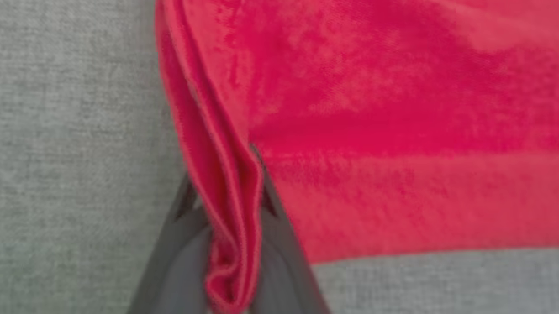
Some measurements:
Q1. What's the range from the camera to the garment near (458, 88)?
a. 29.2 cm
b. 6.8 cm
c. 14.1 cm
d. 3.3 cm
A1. c. 14.1 cm

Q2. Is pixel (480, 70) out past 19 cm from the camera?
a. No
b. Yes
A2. a. No

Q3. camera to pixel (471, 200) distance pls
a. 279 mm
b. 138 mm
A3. b. 138 mm

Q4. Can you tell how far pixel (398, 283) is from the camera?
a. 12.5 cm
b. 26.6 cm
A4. a. 12.5 cm

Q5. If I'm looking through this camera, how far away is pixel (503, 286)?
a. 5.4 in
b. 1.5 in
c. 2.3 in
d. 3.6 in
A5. a. 5.4 in

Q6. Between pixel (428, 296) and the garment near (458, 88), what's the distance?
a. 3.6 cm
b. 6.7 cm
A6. b. 6.7 cm

